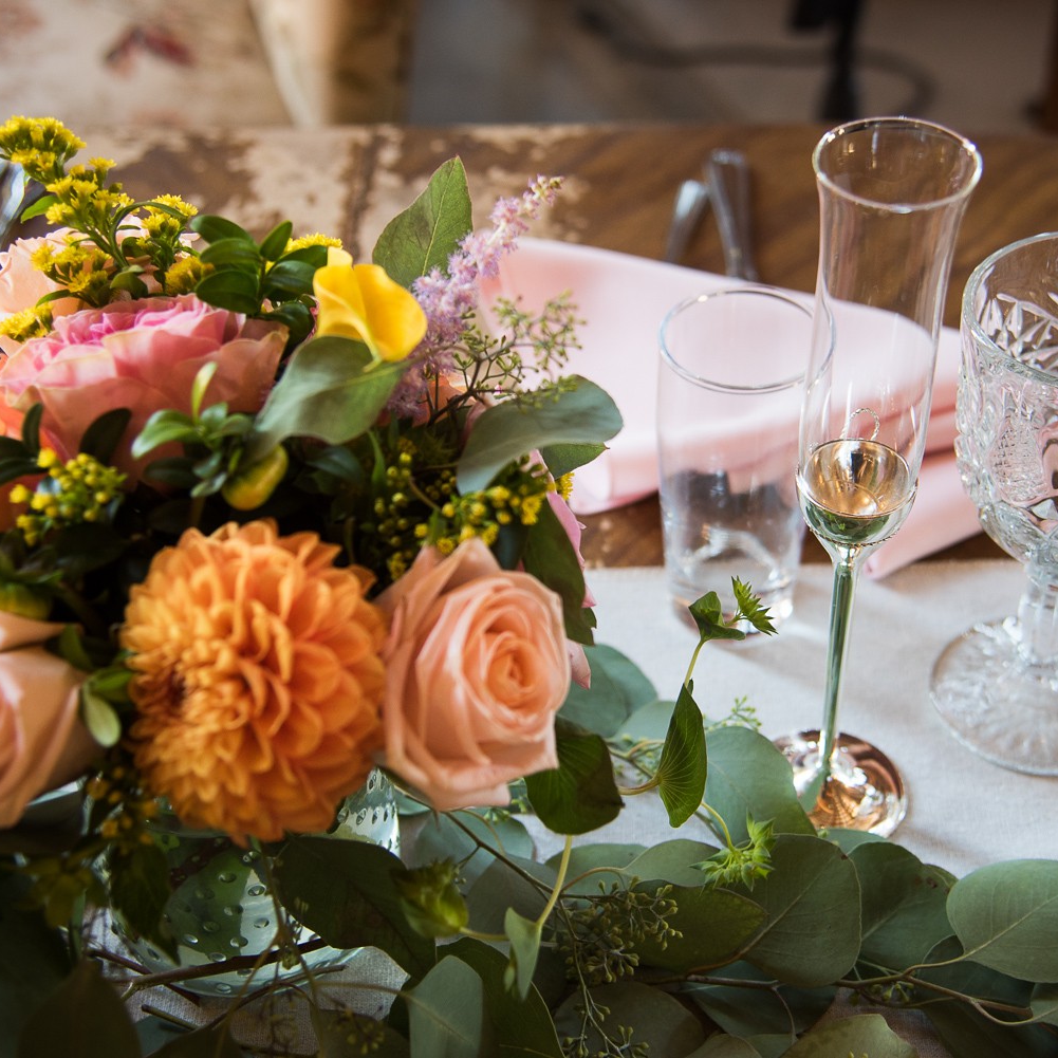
Prompt: How long is it, the drinking glass tumbler, in millimeters? A rough figure will do. Format: JSON
Response: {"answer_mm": 117}

Prompt: How wide should I open the fingers to get around the pink cloth napkin located at (631, 381), in millimeters? A rough figure will do. Format: JSON
Response: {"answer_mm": 105}

Prompt: Kindly provide the distance between the pink cloth napkin located at (631, 381) and the champagne flute located at (869, 396). In millimeters, please. A rough figure will do. Format: JSON
Response: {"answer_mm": 218}

Prompt: What is the depth value of the pink cloth napkin located at (631, 381), in millimeters? A rough figure will do. Format: JSON
Response: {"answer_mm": 825}

Prompt: Give me the longest visible dimension of the champagne flute. In millimeters, please. A rough figure will do. Format: JSON
Response: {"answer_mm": 211}

